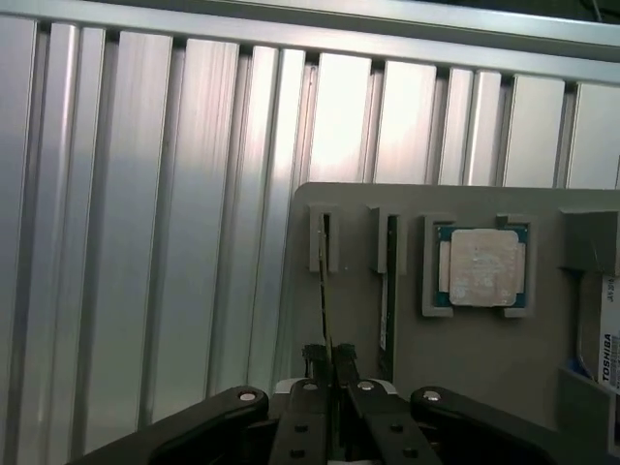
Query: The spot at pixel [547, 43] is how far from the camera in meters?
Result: Approximately 0.230 meters.
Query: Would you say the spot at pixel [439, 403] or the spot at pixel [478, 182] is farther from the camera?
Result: The spot at pixel [478, 182] is the farther one.
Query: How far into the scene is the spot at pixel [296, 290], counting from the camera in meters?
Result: That's 0.218 meters.
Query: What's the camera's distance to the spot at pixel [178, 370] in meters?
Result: The depth is 0.227 meters.
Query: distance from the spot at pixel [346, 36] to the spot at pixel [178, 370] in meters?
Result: Estimated: 0.224 meters.
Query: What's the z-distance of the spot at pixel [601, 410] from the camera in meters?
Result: Roughly 0.194 meters from the viewpoint.
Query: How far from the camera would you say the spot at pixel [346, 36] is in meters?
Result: It's roughly 0.227 meters from the lens.
